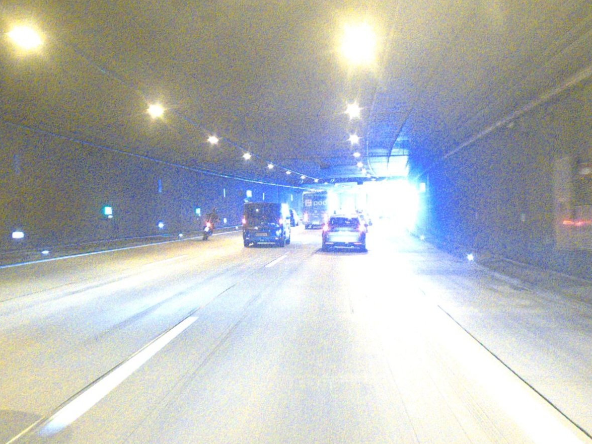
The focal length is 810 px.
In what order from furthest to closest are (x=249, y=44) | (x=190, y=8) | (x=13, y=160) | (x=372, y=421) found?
(x=13, y=160)
(x=249, y=44)
(x=190, y=8)
(x=372, y=421)

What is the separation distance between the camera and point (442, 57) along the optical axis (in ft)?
65.2

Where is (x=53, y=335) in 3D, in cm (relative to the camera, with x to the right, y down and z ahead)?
(-302, 135, 1036)

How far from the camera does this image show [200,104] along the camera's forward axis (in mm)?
27323

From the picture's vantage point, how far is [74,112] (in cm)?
2823

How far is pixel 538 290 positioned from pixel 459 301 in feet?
9.79

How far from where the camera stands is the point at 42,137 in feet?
100.0

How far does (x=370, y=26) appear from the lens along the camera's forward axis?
16491mm

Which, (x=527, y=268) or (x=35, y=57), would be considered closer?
(x=35, y=57)

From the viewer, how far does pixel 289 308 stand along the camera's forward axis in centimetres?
1341

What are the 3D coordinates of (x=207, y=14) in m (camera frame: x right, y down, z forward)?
(-1.56, -3.50, 14.49)

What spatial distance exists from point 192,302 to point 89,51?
6727 millimetres

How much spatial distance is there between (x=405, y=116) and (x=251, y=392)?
85.8ft

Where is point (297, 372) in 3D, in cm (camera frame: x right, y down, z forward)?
(2, 140, 795)

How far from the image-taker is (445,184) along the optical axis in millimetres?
42205

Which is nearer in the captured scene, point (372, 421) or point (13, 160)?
point (372, 421)

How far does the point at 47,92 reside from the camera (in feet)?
78.3

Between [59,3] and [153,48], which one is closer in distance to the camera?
[59,3]

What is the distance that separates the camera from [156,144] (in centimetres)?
4139

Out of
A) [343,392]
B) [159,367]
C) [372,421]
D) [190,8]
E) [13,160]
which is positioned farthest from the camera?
[13,160]

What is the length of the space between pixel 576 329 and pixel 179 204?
4322 cm

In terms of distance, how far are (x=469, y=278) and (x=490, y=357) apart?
10979 mm

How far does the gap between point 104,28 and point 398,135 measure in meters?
25.9
